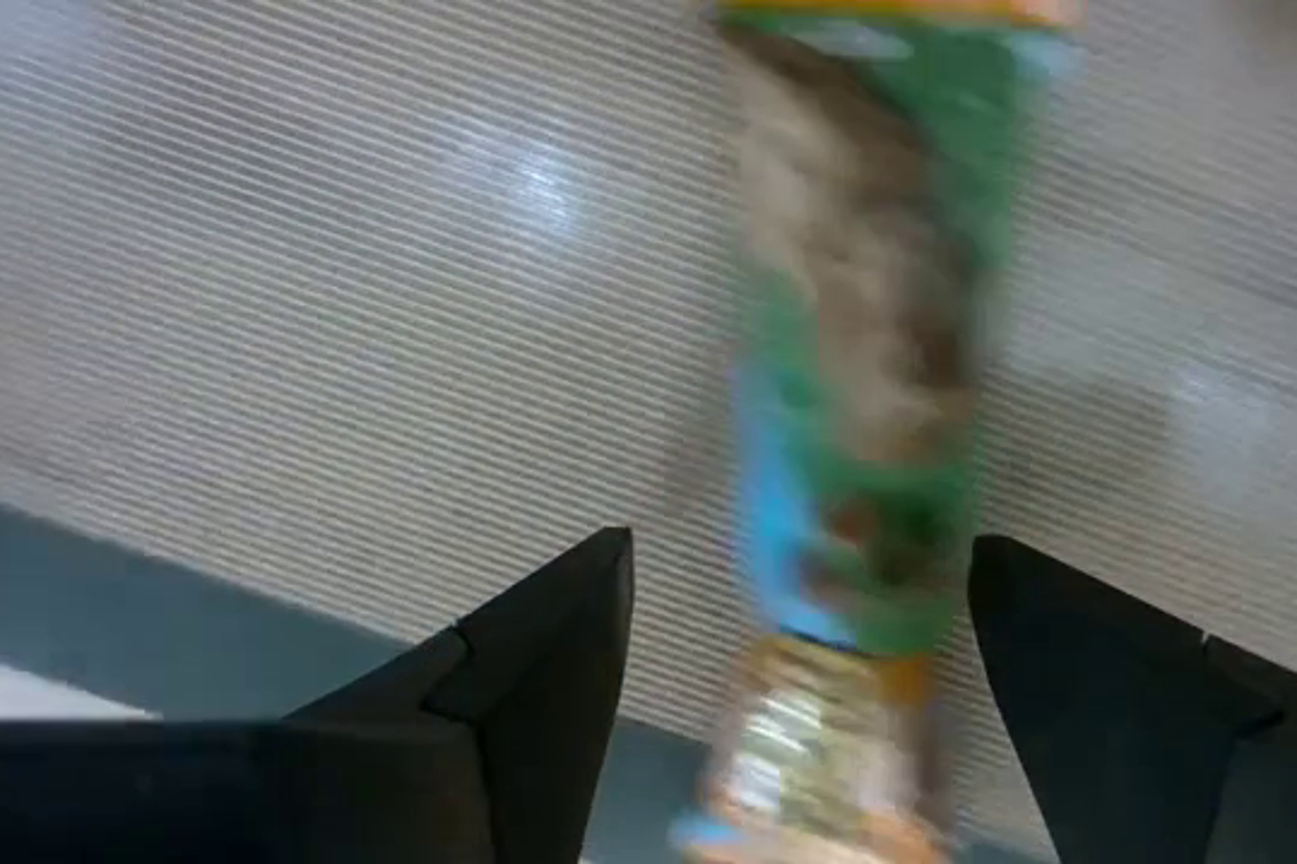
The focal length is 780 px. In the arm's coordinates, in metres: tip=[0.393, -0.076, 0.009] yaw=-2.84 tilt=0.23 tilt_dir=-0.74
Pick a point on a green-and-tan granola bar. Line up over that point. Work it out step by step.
Green-and-tan granola bar: pixel (867, 407)
Spot straight below the gripper: (818, 573)
Gap right in the image: about 0.006 m
Gap up in the image: about 0.024 m
Image right, in the arm's axes = (cos(yaw), sin(yaw)) = (cos(-2.84), sin(-2.84)) = (-0.955, -0.297)
Image up, in the arm's axes = (-sin(yaw), cos(yaw)) = (0.297, -0.955)
Move = gap right * image right + gap up * image up = 0.006 * (-0.955, -0.297) + 0.024 * (0.297, -0.955) = (0.001, -0.025) m
New position = tip + move = (0.393, -0.076) + (0.001, -0.025) = (0.394, -0.101) m
Length of the move = sqrt(0.001^2 + (-0.025)^2) = 0.025 m
Lined up to begin with (within 0.02 m)? 0.025 >= 0.02, so no
